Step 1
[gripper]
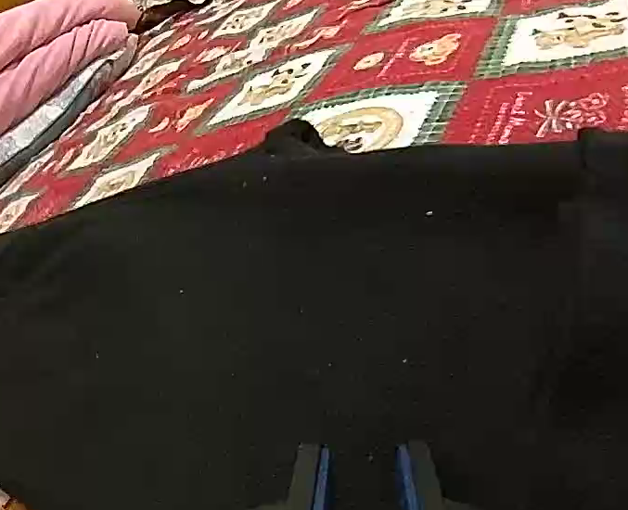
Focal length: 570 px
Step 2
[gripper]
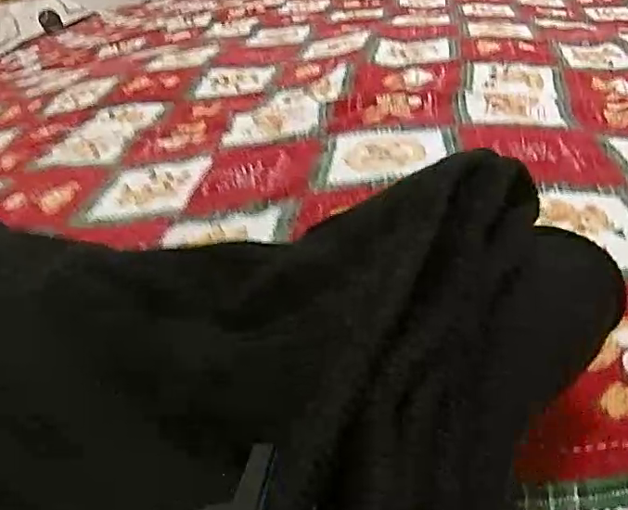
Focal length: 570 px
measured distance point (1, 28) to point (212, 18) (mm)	605
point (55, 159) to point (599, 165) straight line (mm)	432
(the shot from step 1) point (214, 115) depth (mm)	380
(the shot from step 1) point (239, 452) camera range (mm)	142
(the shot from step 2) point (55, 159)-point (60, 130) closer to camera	point (55, 159)
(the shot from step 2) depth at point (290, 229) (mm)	304
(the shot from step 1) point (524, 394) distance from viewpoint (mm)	113
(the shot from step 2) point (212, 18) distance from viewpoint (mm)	924
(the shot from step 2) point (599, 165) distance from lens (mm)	320
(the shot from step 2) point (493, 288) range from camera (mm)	130
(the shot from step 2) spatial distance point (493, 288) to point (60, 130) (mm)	526
